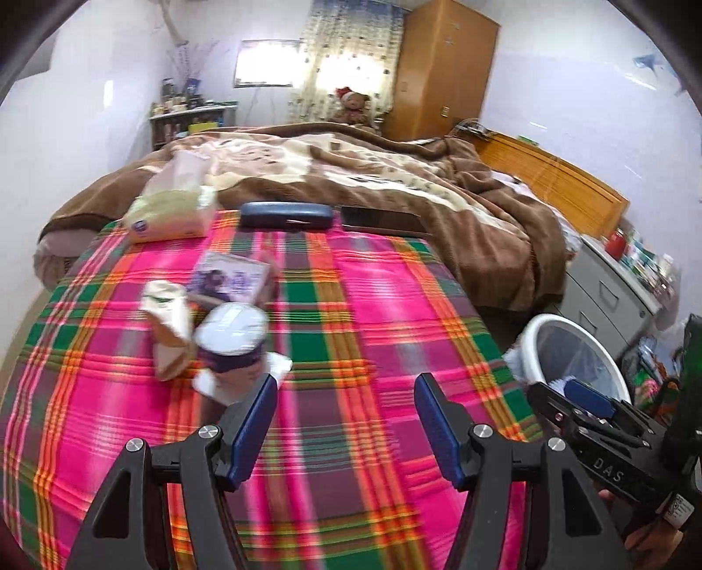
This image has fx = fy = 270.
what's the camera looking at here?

A bedroom with a plaid-covered table in front of a bed, small items on the table, and black gripper jaws at the bottom of the view.

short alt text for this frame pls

Gripper view of a plaid-covered table in a bedroom

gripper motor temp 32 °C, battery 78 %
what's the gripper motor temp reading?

32 °C

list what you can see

Plaid tablecloth, tissue pack, dark case, phone-like slab, small carton, crumpled wrapper, cup, bed with brown blanket, teddy bear, wardrobe, drawers, white bin and gripper jaws.

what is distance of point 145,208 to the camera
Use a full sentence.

The picture puts point 145,208 at a depth of 28.9 centimetres.

